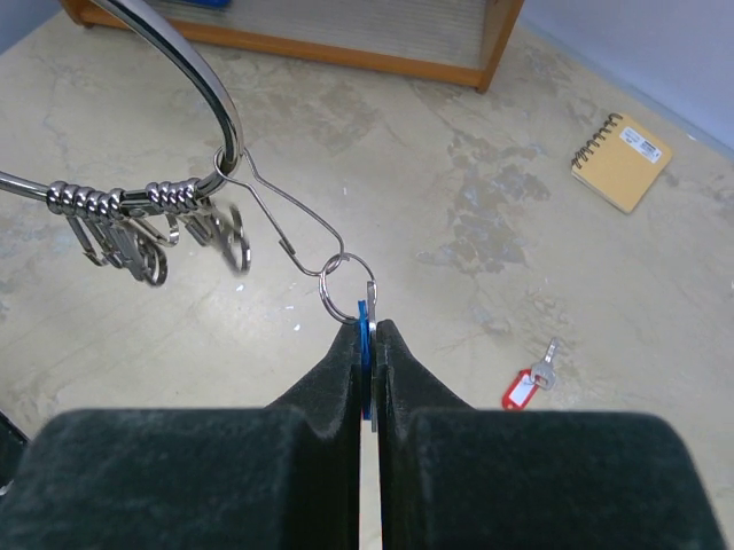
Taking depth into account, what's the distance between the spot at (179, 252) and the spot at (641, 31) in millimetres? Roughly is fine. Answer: They're about 581 mm apart.
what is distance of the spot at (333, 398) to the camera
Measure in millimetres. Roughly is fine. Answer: The spot at (333, 398) sits about 83 mm away.
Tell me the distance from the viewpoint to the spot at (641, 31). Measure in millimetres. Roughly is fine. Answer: I'd say 521 mm.
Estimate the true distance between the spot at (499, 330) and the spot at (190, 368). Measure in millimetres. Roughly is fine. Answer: It's about 306 mm.
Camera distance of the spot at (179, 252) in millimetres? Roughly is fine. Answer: Maybe 464 mm.
